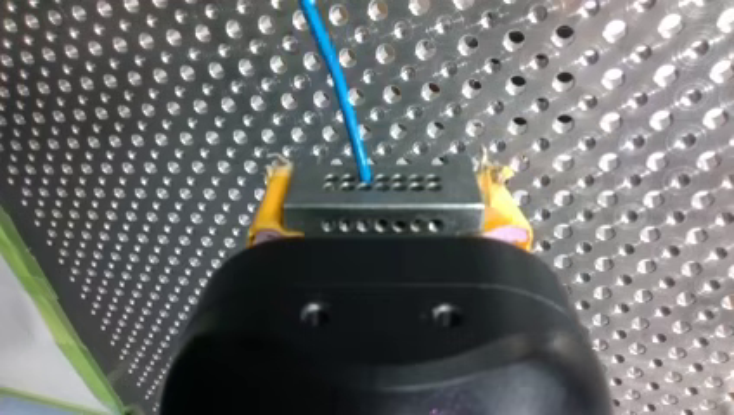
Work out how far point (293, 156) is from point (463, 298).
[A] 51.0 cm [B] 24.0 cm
B
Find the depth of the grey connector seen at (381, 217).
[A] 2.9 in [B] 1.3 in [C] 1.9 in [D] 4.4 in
D
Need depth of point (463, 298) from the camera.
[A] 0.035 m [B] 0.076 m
B
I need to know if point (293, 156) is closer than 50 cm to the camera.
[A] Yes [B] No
A
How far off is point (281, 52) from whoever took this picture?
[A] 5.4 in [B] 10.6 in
B
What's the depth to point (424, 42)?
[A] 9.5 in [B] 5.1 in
A
